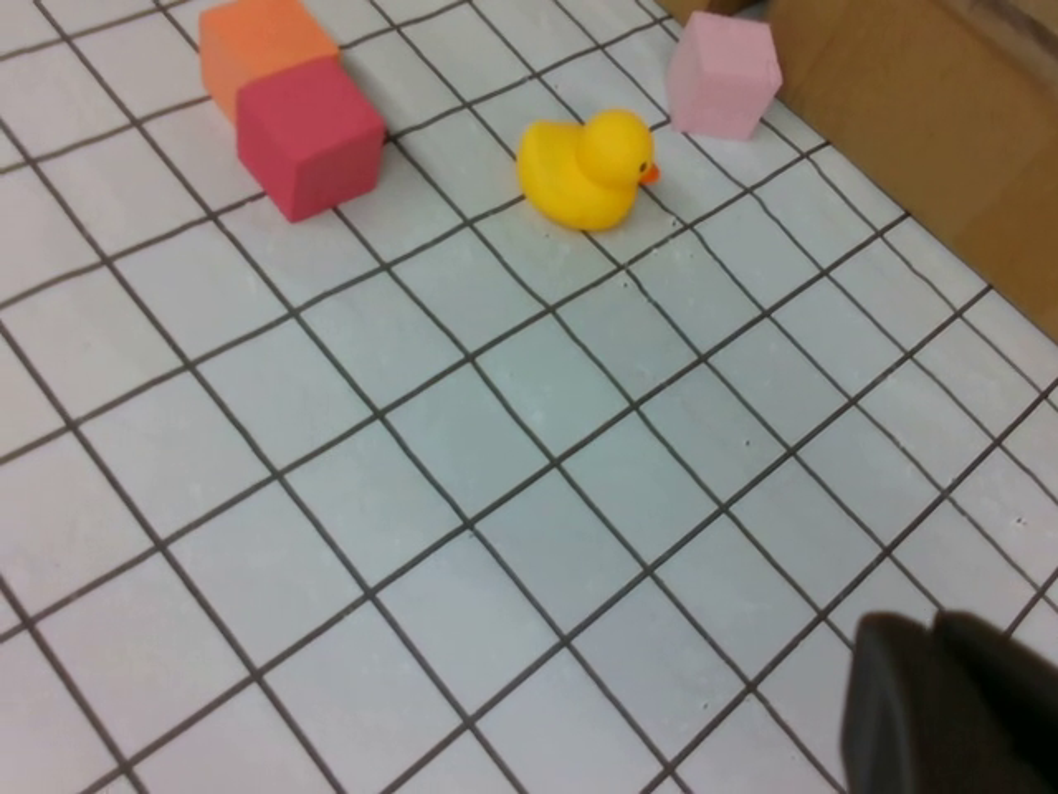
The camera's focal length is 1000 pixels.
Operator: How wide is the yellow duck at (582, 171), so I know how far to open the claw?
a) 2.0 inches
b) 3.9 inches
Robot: a
